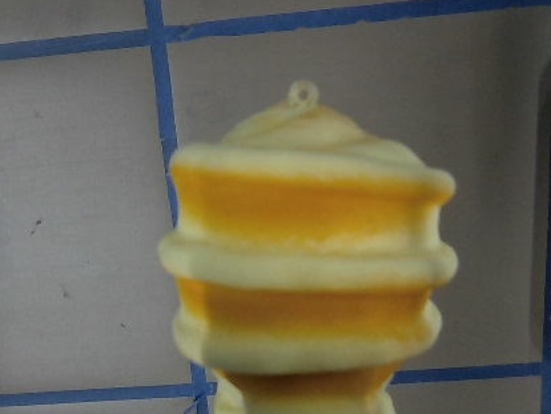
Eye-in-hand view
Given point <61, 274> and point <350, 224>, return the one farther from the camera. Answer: point <61, 274>
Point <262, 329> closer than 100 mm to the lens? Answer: nope
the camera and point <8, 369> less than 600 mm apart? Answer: yep
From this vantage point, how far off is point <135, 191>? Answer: 397 mm
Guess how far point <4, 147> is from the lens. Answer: 390 mm
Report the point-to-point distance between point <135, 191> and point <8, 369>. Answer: 163 mm
